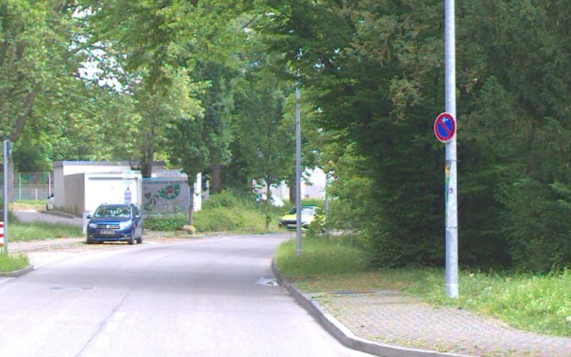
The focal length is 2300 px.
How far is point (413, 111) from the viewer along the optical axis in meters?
46.4

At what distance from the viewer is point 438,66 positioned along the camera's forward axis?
41837 mm

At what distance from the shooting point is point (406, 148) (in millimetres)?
47358

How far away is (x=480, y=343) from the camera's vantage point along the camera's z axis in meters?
25.3

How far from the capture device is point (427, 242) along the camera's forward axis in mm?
48817

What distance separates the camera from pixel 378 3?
45741 millimetres

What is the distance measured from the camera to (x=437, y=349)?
2462 cm

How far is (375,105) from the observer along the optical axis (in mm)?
47868

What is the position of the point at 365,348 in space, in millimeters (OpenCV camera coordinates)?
(920, 1953, 26595)

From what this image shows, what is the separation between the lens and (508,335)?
2614 cm

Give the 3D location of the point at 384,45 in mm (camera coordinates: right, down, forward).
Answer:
(2059, -2740, 47749)
